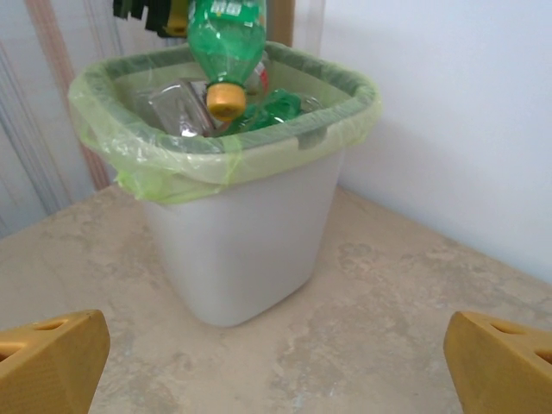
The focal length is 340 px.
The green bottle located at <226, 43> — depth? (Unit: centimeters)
25.6
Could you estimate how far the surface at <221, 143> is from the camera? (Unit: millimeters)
241
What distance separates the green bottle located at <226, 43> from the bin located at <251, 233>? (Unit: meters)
0.169
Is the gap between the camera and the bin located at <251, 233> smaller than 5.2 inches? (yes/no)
No
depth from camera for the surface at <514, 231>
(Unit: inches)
21.7
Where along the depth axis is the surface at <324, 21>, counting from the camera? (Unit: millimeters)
597
